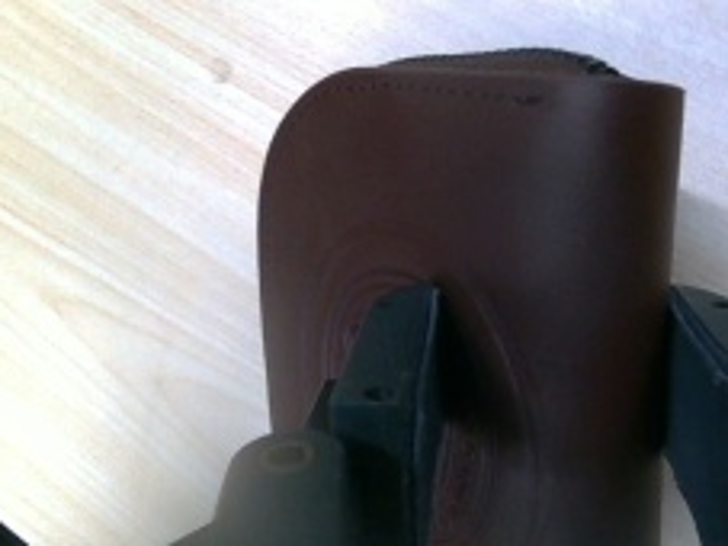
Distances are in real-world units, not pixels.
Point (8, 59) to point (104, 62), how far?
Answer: approx. 3.3 centimeters
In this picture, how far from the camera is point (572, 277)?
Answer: approx. 8.4 centimeters
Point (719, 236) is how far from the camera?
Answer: approx. 13.0 centimeters
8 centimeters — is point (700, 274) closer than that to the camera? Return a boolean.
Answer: false
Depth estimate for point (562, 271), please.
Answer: approx. 8.5 centimeters
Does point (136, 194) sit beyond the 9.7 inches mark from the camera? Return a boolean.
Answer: false
